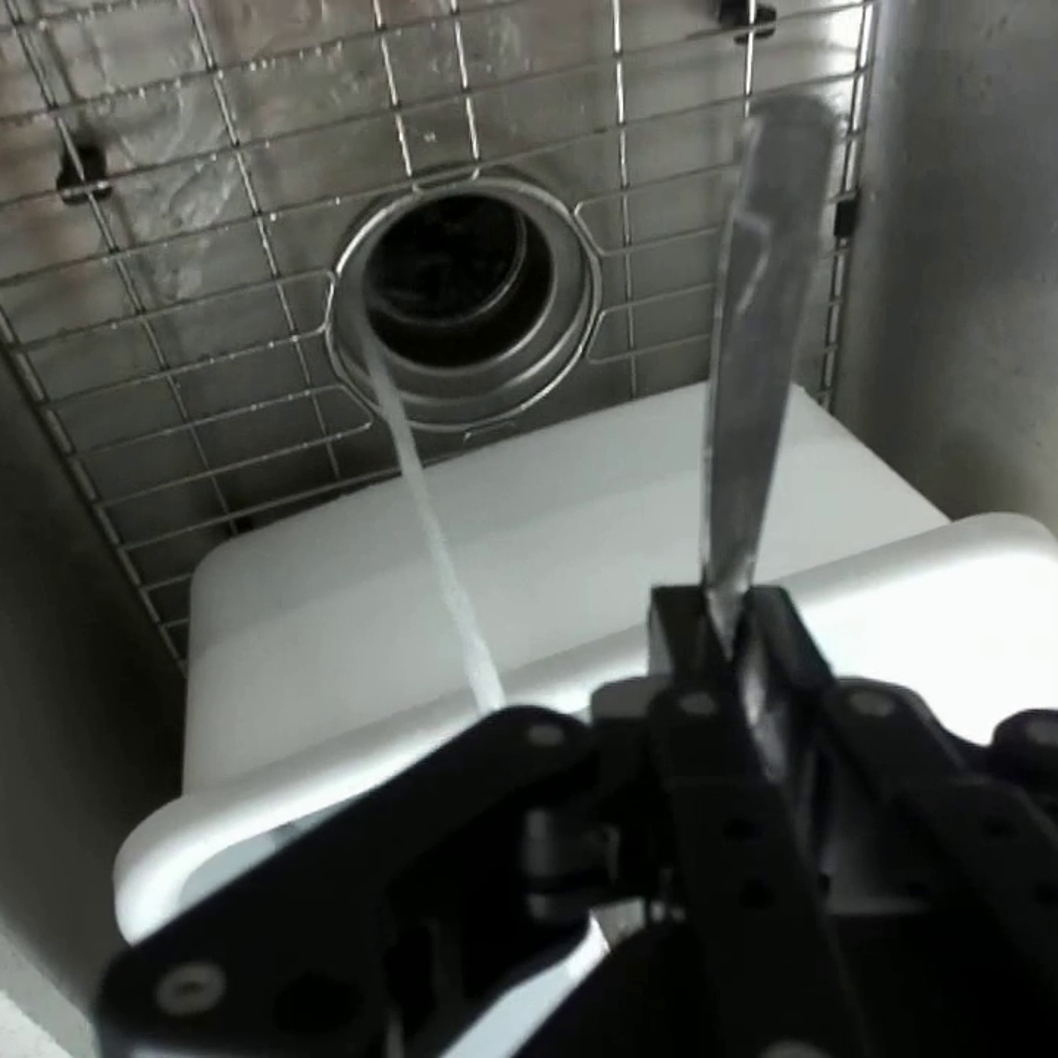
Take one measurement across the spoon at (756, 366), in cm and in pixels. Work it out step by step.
Physical span ~ 1.1 cm
Edge pixels: (715, 359), (791, 373)
Span in pixels = sqrt((791 - 715)**2 + (373 - 359)**2) = 77 px
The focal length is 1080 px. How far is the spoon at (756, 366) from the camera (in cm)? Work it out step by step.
Depth = focal length * physical span / span in pixels = 1080 * 1.1 / 77 = 15.4 cm
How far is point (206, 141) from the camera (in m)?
0.388
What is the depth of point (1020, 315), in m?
0.415
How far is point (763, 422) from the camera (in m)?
0.150
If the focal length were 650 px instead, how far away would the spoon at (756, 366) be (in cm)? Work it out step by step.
Depth = focal length * physical span / span in pixels = 650 * 1.1 / 77 = 9.3 cm
